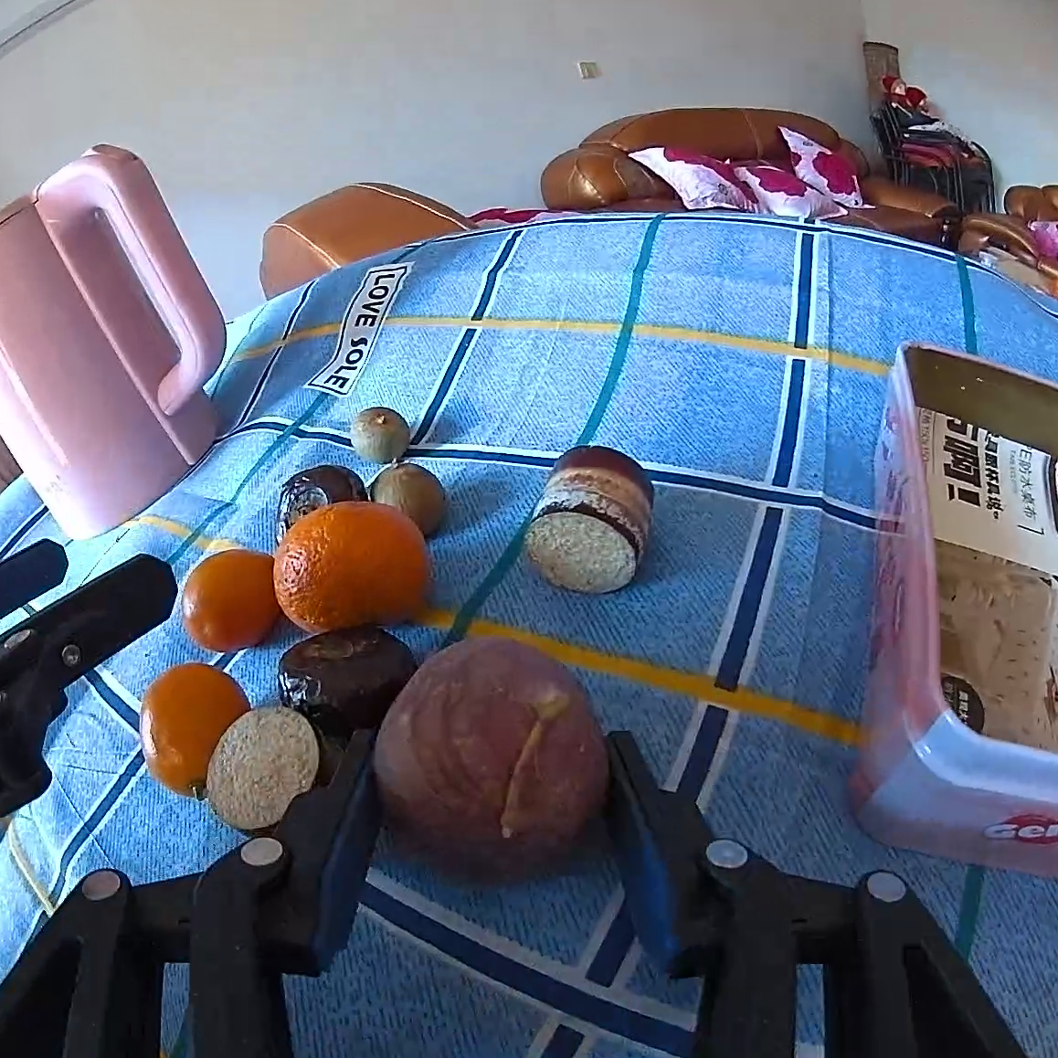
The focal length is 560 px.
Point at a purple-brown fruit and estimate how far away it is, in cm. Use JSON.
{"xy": [490, 751], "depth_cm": 9.0}
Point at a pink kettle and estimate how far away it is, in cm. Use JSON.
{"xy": [79, 313], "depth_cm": 21.7}
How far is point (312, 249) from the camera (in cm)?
90.8
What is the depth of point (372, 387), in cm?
27.2
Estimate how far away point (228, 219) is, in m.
1.550
